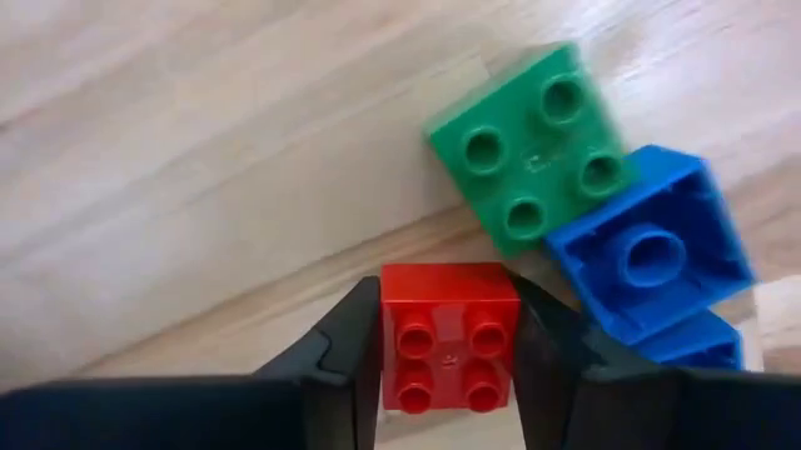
Is the green cube at pixel (532, 148)'s width under 15 millimeters? True or false?
False
Distance from the blue cube at pixel (645, 255) to the red cube at pixel (447, 338)?
47 millimeters
